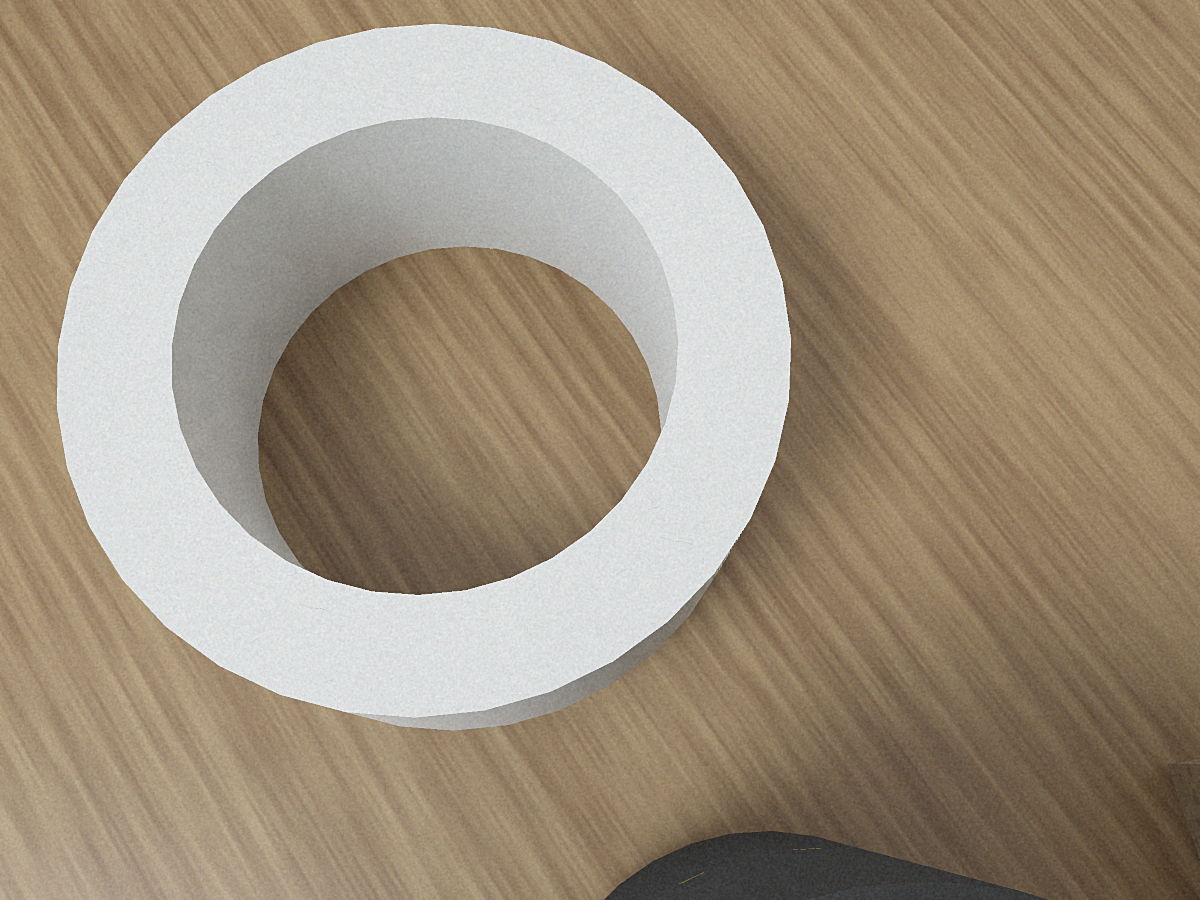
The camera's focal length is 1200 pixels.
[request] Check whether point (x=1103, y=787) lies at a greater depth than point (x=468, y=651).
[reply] yes
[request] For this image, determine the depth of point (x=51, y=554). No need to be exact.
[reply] 22 centimeters
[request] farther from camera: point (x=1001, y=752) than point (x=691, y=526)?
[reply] yes
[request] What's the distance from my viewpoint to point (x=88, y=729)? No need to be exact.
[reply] 21 centimeters
